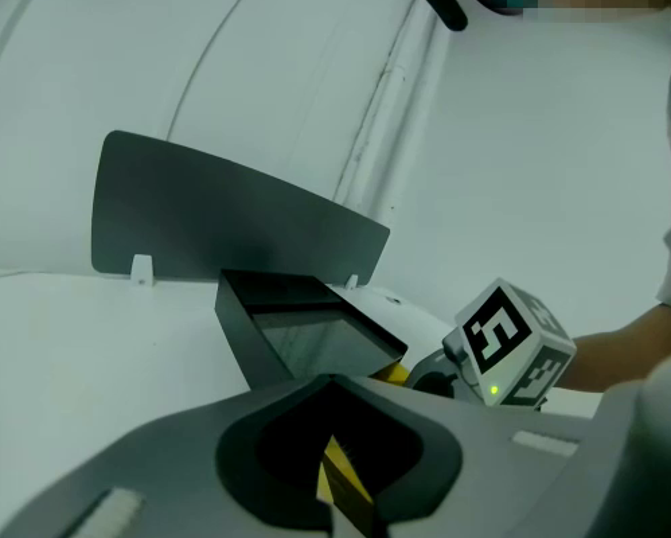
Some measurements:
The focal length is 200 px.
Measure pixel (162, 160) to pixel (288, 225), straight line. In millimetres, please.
approx. 284 millimetres
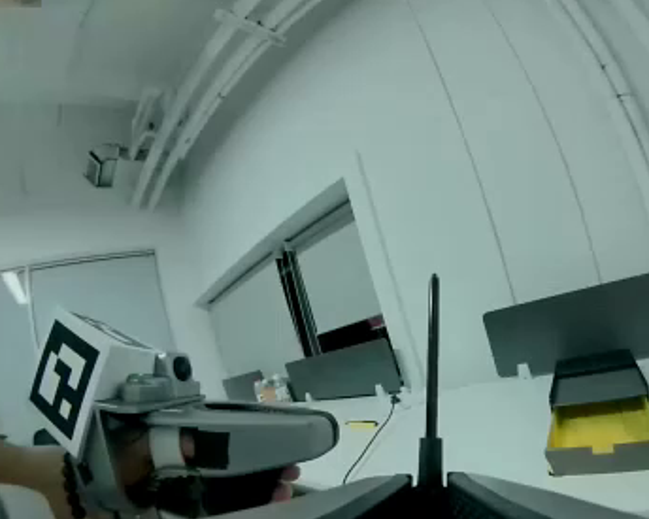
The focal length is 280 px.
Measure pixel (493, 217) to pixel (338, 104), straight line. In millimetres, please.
approx. 1015 millimetres
